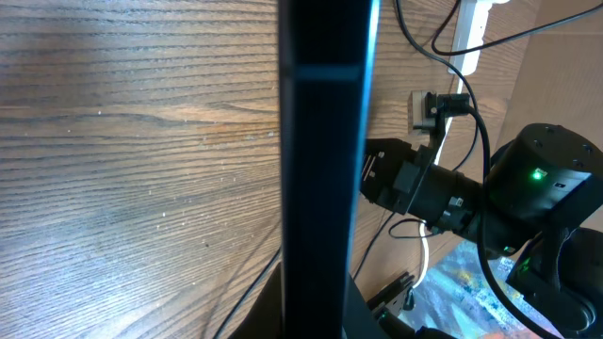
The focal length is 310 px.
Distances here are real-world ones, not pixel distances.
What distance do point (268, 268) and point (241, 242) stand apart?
0.199ft

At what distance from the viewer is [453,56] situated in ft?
1.565

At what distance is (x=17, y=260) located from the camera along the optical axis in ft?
0.596

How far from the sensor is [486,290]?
36.80 inches

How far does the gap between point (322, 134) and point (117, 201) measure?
8.45 inches

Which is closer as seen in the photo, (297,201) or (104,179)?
(297,201)

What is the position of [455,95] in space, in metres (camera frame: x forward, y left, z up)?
(0.299, -0.150, 0.073)

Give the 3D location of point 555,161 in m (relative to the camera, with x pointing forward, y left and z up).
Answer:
(0.219, -0.183, 0.006)

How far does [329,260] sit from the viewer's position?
0.052 metres

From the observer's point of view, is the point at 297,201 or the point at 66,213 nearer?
the point at 297,201

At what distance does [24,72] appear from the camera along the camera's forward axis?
15.9cm

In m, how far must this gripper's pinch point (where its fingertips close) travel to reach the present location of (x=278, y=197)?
0.224

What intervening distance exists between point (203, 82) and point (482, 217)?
0.861ft

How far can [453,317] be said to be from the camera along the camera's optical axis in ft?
3.352

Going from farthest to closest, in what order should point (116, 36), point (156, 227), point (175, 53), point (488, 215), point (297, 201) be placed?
point (488, 215), point (156, 227), point (175, 53), point (116, 36), point (297, 201)

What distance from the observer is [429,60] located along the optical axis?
1.451ft

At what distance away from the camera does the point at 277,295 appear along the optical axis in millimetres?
71

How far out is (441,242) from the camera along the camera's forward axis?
0.767 m

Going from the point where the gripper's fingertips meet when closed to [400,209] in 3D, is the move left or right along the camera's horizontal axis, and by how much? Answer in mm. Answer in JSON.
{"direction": "right", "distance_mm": 90}

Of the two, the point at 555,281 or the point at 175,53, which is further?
the point at 555,281

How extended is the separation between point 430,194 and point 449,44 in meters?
0.303

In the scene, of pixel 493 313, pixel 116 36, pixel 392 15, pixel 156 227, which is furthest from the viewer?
pixel 493 313

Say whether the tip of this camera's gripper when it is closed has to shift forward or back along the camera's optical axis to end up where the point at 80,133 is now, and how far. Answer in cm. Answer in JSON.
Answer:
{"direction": "forward", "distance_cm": 8.8}

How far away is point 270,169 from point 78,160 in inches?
6.09

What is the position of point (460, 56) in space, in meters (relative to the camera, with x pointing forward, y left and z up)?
(0.471, -0.244, 0.175)

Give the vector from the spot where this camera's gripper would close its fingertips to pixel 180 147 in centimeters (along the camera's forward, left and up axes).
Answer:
(13.4, 9.1, 5.1)

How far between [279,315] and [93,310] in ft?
0.752
